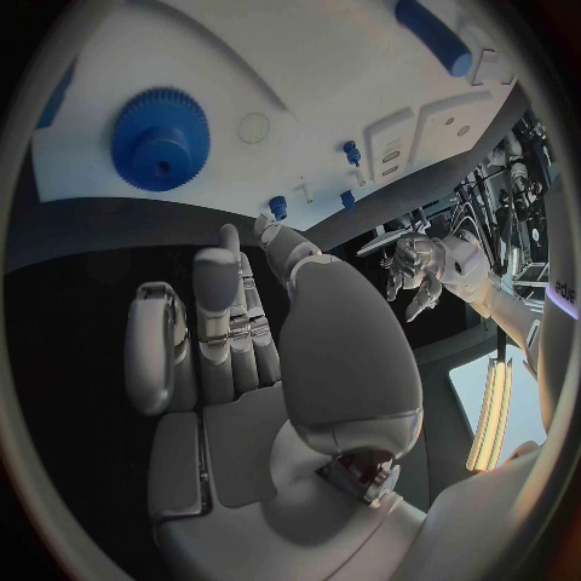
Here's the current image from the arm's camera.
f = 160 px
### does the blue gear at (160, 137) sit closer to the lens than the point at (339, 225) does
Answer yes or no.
Yes

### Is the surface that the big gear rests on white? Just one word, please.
Yes

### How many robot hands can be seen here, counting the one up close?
There are two robot hands in view.

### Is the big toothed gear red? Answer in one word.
No

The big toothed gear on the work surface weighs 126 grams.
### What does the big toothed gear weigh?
The big toothed gear weighs 126 grams.

